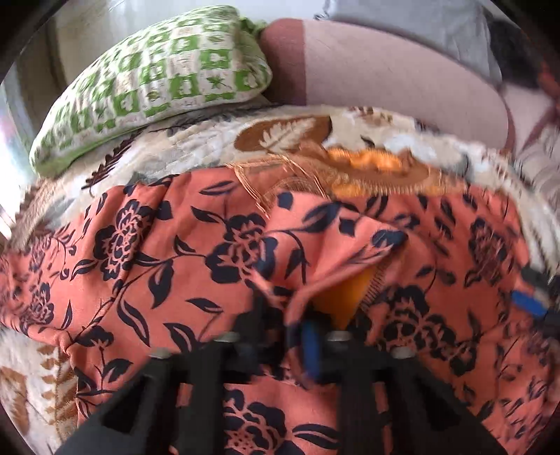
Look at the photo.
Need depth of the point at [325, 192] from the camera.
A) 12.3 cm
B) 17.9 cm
B
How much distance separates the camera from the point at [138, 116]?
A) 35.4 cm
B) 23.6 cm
B
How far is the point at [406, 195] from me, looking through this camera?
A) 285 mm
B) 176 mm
B
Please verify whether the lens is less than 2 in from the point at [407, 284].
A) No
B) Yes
A
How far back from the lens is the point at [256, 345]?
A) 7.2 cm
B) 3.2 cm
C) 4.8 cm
A
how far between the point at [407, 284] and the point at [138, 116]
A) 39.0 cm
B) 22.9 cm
A
